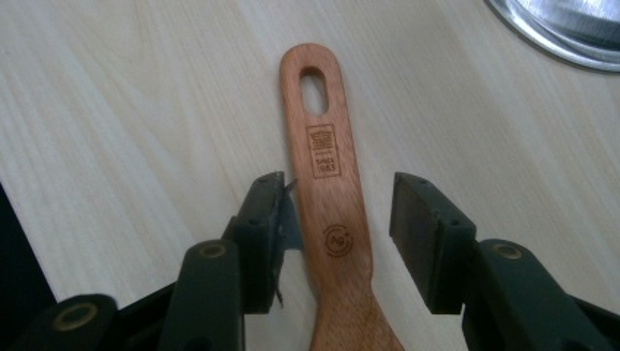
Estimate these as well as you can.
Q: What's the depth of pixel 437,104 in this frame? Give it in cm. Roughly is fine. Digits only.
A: 14
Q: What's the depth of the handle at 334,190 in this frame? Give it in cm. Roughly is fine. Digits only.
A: 12
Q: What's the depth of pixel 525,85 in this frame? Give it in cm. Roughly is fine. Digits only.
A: 14
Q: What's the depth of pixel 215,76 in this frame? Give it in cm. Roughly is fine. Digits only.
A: 13
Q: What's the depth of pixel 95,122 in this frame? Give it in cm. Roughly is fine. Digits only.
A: 12
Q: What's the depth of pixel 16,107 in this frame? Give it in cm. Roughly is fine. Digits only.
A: 12
